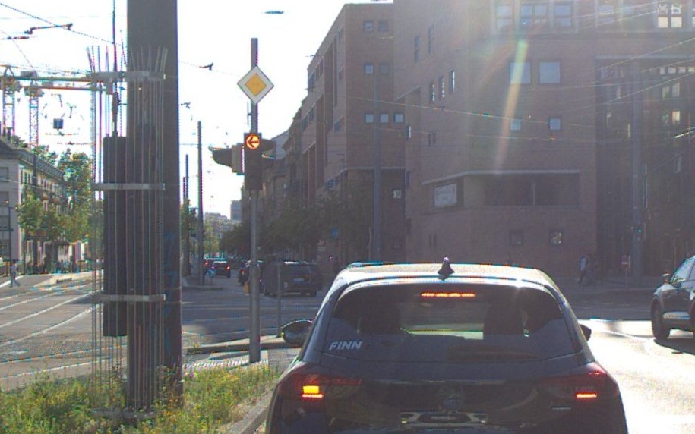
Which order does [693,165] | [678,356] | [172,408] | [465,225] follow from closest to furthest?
[172,408], [678,356], [693,165], [465,225]

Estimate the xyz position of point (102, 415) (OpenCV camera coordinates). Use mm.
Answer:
(-2036, 1584, 10470)

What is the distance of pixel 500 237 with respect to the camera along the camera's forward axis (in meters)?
74.2

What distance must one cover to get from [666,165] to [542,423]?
6902 centimetres

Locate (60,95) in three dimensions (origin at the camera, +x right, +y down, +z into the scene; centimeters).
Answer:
(-915, -370, 4054)

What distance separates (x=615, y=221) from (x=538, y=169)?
18.4 feet

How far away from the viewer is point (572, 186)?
75767 mm

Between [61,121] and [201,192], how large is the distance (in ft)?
127

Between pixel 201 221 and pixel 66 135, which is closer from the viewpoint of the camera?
pixel 66 135

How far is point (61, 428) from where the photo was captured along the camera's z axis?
9.80 meters

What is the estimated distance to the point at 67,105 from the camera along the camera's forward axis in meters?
39.8

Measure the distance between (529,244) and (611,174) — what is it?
6479 mm

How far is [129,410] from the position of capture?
1060 cm

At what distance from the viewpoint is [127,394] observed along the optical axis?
40.8 ft

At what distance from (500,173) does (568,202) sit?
5011mm

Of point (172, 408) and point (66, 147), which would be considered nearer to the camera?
point (172, 408)

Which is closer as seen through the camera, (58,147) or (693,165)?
(58,147)

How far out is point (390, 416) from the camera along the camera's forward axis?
5.27 meters

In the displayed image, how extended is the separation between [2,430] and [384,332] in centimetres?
596

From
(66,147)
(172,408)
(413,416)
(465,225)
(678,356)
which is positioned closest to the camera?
(413,416)

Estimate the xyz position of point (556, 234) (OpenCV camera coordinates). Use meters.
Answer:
(12.94, 1.02, 75.14)

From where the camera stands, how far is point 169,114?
428 inches

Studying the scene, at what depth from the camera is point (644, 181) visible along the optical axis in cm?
6550
